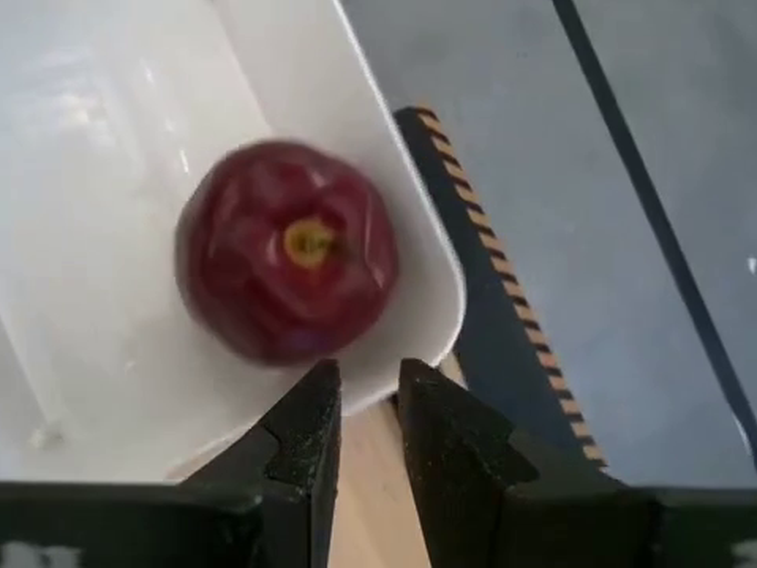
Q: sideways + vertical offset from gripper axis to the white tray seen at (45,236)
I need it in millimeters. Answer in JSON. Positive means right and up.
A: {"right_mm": -115, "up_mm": 8}
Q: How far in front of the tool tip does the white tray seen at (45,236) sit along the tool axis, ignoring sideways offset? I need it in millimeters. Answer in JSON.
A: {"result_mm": 93}
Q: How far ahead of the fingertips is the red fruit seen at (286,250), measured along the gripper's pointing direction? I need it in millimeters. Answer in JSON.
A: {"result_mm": 39}
